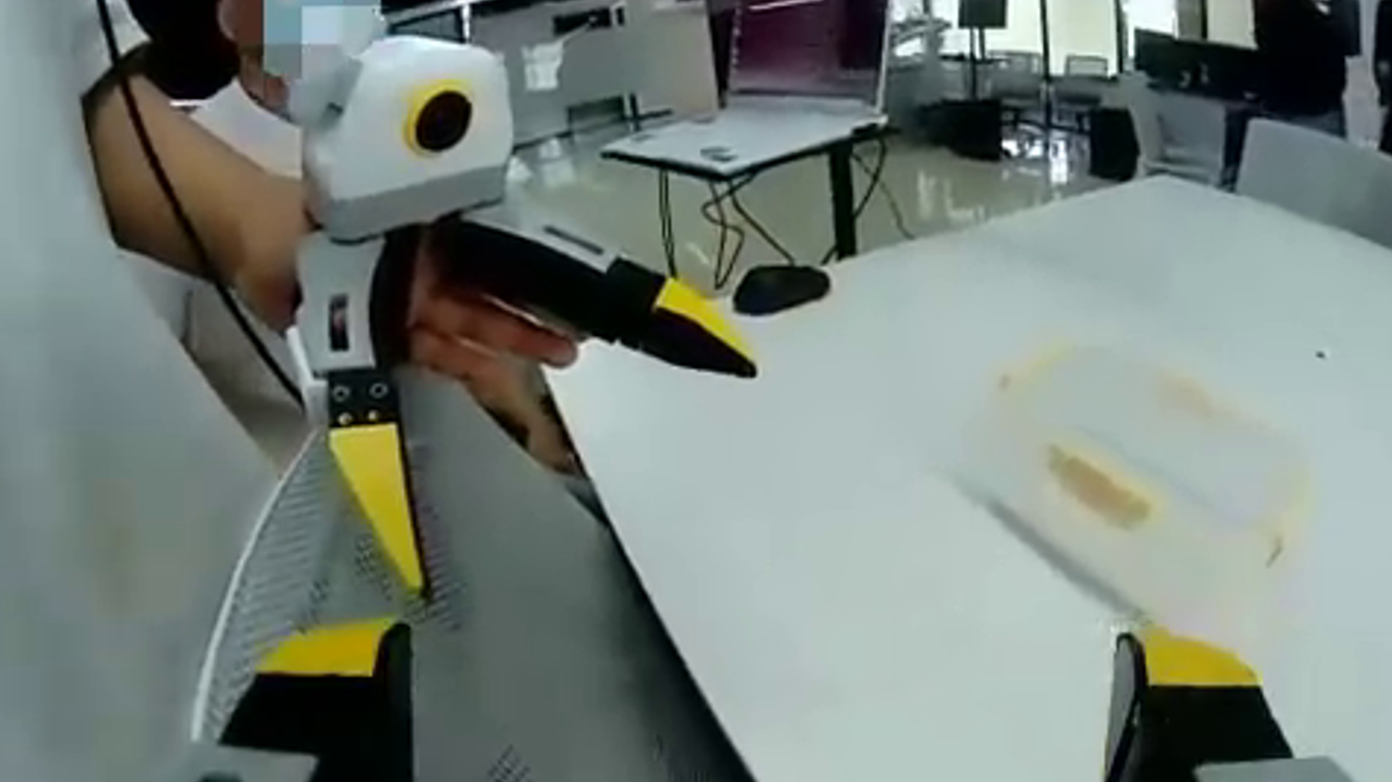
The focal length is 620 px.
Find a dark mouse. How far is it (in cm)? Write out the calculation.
Location: (769, 288)
Edge pixels: (737, 291), (827, 291)
Apparent size = 827 - 737 = 90 px
Physical size ≈ 9.4 cm
Depth = focal length × physical size / apparent size = 620 × 9.4 / 90 = 64.8 cm
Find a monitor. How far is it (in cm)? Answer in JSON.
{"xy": [810, 13], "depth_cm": 79.6}
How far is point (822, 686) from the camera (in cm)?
24.5
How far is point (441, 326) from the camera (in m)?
0.246
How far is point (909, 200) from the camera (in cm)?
364.0
